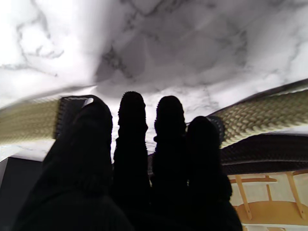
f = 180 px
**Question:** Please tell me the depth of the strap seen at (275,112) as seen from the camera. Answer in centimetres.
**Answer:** Approx. 13.9 cm.

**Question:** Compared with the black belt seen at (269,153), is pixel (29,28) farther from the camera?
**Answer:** No.

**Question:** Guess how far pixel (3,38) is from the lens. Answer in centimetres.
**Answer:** Approx. 8.1 cm.

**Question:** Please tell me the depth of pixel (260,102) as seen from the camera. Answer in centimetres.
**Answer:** Approx. 14.9 cm.

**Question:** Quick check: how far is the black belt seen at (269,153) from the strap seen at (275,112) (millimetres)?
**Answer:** Approx. 105 mm.

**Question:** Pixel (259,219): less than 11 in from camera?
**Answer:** No.

